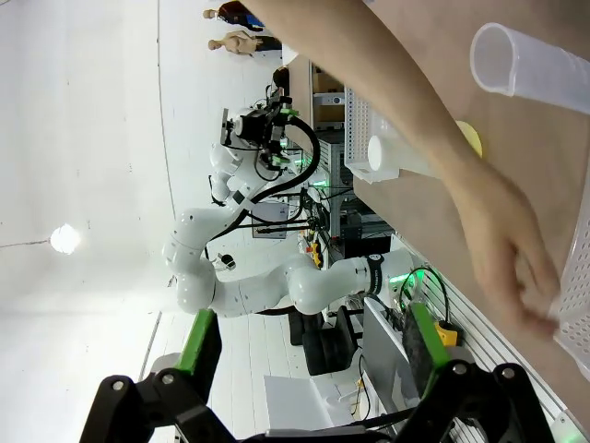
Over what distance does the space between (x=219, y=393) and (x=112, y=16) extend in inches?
192.84

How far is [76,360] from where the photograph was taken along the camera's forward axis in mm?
2826

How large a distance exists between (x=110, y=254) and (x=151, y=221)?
3.259 ft

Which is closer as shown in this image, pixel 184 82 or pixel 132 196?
pixel 184 82

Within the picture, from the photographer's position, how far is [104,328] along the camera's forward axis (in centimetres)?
339.8

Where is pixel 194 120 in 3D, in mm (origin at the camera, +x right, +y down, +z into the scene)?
(-1452, -1486, 4411)

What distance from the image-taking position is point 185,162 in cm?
463.7

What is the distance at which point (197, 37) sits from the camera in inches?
154.76

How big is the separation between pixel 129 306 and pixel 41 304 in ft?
4.776

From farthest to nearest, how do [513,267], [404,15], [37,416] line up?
[37,416] > [404,15] > [513,267]

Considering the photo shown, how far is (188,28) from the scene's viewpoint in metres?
3.850

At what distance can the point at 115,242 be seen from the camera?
4893 mm

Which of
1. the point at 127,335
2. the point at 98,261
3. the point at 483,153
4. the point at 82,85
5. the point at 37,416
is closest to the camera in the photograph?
the point at 483,153

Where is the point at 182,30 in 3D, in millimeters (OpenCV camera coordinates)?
(-1572, -2661, 3850)

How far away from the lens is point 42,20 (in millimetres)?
3242

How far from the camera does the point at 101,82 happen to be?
389.8cm

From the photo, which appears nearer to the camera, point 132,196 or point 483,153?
point 483,153

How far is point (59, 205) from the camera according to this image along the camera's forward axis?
4.447m

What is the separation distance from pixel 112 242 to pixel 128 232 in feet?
1.214

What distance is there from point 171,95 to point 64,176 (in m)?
2.138

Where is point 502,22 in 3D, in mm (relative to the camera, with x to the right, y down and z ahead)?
(290, -287, 345)

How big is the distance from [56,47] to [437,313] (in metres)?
5.537

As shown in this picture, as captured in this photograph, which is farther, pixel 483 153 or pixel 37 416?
pixel 37 416
